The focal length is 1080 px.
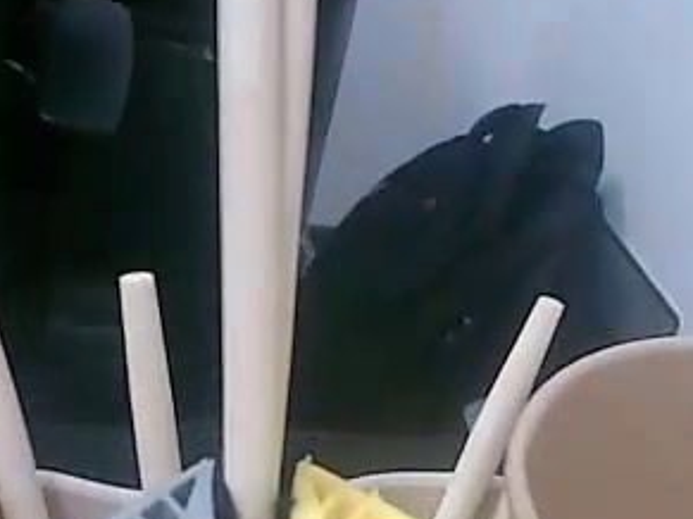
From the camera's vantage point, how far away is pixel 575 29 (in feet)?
4.68

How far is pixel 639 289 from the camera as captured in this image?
3.905ft

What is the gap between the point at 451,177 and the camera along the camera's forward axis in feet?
4.45

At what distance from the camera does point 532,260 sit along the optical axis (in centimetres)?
128.7

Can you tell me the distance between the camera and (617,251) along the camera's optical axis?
124.0 cm

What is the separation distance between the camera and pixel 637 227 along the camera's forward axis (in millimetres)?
1246

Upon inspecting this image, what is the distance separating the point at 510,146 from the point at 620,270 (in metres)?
0.22

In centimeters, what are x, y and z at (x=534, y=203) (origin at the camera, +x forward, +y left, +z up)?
(131.4, -22.8, 6.8)

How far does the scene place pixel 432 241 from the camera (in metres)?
1.33

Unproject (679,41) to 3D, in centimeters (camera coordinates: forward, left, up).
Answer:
(119.4, -36.3, 23.7)

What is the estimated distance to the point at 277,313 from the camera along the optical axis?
11.1cm

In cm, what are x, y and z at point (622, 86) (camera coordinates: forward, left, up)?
(130.1, -32.9, 20.5)

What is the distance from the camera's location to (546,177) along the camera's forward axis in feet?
4.33
